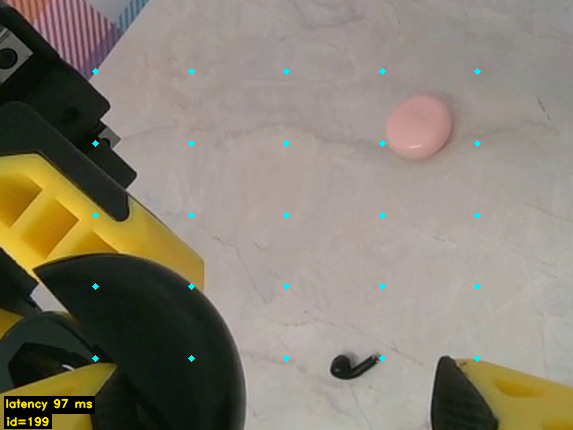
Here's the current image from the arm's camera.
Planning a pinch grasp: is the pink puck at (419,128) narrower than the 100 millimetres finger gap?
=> Yes
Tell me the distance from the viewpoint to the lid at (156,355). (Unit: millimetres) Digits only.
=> 87
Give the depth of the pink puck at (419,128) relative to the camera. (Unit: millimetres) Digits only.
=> 418
